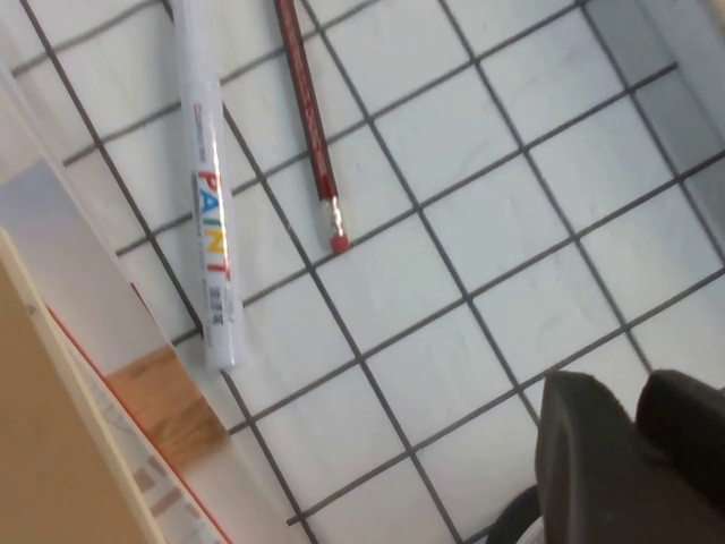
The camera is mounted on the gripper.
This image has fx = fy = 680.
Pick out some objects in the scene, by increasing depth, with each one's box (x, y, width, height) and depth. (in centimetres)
- brown cardboard box: [0, 231, 164, 313]; 22.0 cm
- white paint marker: [173, 0, 74, 368]; 25.0 cm
- black round object: [487, 486, 53, 58]; 25.7 cm
- dark red pencil: [275, 0, 75, 254]; 26.2 cm

